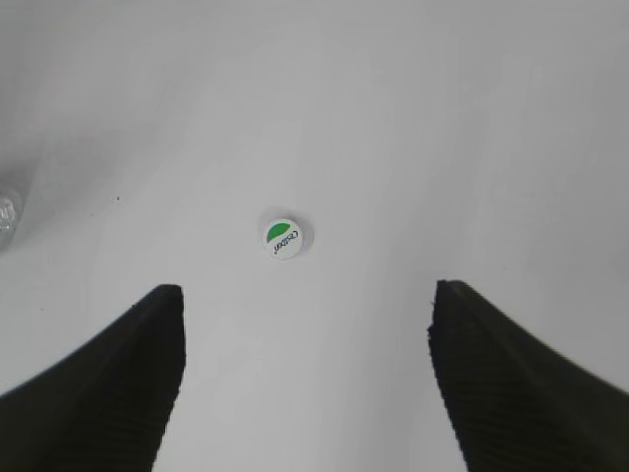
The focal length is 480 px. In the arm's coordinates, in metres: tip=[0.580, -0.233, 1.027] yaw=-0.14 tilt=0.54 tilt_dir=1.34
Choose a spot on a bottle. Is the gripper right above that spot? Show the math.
Bottle: at (6, 210)
Going straight down, the gripper lands at: (288, 287)
Offset right in the image ≈ -0.201 m
Offset up in the image ≈ 0.057 m
Image right, in the arm's axes = (cos(yaw), sin(yaw)) = (cos(-0.14), sin(-0.14)) = (0.990, -0.140)
Image up, in the arm's axes = (-sin(yaw), cos(yaw)) = (0.140, 0.990)
Move = offset right × image right + offset up × image up = -0.201 × (0.990, -0.140) + 0.057 × (0.140, 0.990) = (-0.191, 0.085) m
Goal = tip + move = (0.580, -0.233) + (-0.191, 0.085) = (0.389, -0.148) m
Distance to move = √((-0.191)² + 0.085²) = 0.209 m
Lined up (within 0.02 m)? 0.209 ≥ 0.02, so no
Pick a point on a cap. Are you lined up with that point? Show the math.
Cap: at (283, 237)
Going straight down, the gripper lands at: (288, 287)
Offset right in the image ≈ -0.003 m
Offset up in the image ≈ 0.036 m
Image right, in the arm's axes = (cos(yaw), sin(yaw)) = (cos(-0.14), sin(-0.14)) = (0.990, -0.140)
Image up, in the arm's axes = (-sin(yaw), cos(yaw)) = (0.140, 0.990)
Move = offset right × image right + offset up × image up = -0.003 × (0.990, -0.140) + 0.036 × (0.140, 0.990) = (0.002, 0.036) m
Goal = tip + move = (0.580, -0.233) + (0.002, 0.036) = (0.582, -0.197) m
Distance to move = √(0.002² + 0.036²) = 0.036 m
Lined up (within 0.02 m)? 0.036 ≥ 0.02, so no
